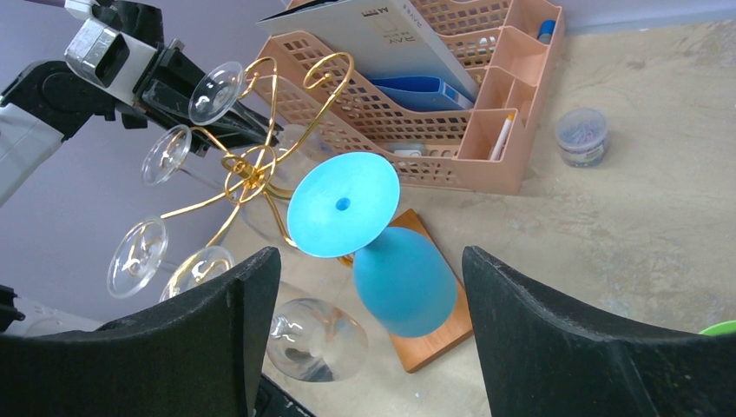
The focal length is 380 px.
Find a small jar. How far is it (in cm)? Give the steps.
Location: (581, 130)
Opposite edges: (578, 108), (586, 166)
Apparent size = √((586 - 578)² + (166 - 108)²) = 59 px
Real size ≈ 7.5 cm
Depth = focal length × real size / apparent size = 380 × 7.5 / 59 = 48.3 cm
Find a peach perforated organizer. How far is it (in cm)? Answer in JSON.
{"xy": [499, 34], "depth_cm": 58.8}
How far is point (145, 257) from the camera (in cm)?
30.7
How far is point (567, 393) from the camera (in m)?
0.07
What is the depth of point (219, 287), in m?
0.10
